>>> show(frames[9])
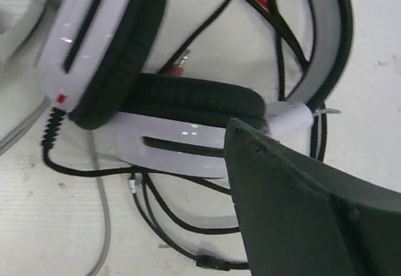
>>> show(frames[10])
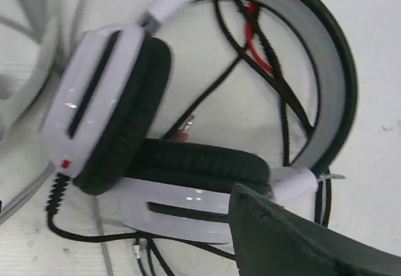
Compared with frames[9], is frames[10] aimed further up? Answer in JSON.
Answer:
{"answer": "yes"}
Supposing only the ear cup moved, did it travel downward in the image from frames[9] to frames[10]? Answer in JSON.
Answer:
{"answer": "yes"}
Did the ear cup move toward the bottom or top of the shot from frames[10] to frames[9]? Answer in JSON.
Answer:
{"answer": "top"}
